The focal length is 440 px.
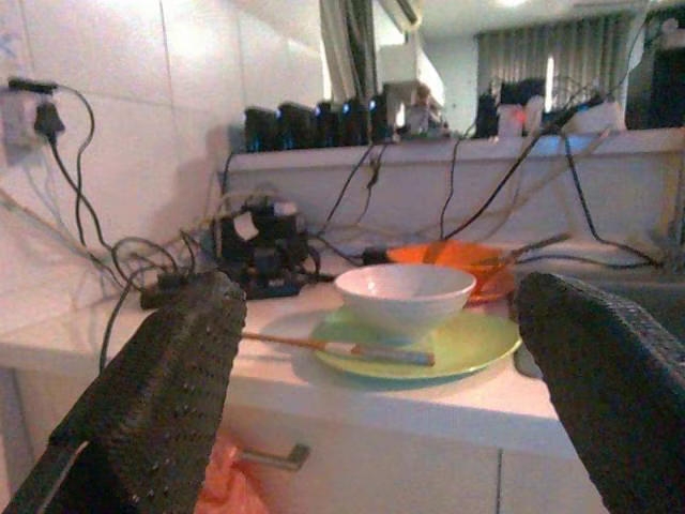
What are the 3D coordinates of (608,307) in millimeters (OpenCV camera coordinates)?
(47, 9, 76)

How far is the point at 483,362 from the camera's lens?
0.415 m

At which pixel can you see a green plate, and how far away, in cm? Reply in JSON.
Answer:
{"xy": [472, 342], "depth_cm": 47.5}

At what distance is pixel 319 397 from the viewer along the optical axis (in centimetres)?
41.2

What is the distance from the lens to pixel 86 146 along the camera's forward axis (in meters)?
0.686

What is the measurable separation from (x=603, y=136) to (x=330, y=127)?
533 millimetres

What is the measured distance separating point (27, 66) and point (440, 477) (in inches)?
29.17

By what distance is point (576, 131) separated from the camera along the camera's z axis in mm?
733

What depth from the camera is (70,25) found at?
0.660 metres

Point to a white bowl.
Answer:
[405, 295]

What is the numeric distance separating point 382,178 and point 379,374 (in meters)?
0.553

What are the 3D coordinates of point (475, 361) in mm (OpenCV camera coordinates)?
(130, 104, 422)

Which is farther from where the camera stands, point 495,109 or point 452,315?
point 495,109

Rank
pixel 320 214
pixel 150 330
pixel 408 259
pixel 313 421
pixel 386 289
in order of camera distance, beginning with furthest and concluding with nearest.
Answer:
pixel 320 214, pixel 408 259, pixel 386 289, pixel 313 421, pixel 150 330

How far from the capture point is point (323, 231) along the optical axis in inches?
37.66

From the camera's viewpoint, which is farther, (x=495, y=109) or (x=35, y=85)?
(x=495, y=109)

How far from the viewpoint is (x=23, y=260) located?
0.607 meters

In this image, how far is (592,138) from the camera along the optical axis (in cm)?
72.2

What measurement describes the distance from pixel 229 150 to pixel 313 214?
0.944 ft
